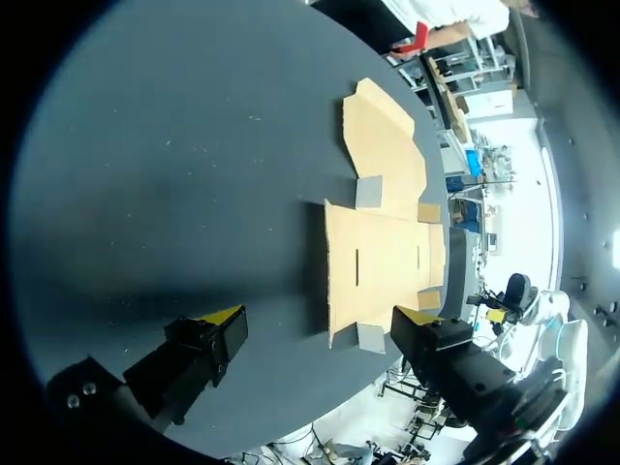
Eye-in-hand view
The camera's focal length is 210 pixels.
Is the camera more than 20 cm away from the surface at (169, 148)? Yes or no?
no
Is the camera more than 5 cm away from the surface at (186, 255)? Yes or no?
yes
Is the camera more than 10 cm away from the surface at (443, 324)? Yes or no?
no
